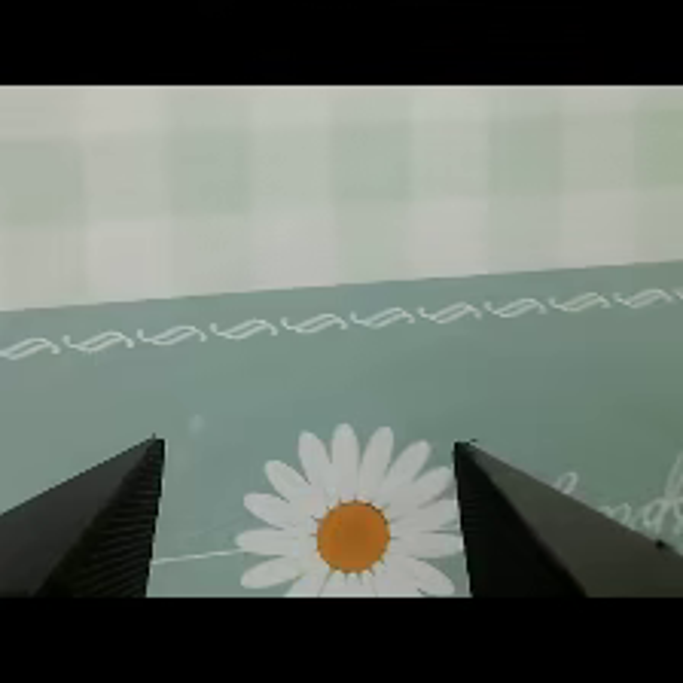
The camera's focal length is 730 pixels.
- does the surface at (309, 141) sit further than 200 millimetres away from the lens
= Yes.
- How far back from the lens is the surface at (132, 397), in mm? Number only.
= 354
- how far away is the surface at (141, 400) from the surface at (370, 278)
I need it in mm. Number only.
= 127
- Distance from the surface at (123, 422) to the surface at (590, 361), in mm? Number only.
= 241
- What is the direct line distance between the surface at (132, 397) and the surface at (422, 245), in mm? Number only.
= 161
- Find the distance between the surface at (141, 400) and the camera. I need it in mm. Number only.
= 355
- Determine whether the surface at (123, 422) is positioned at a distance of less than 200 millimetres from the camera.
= No.
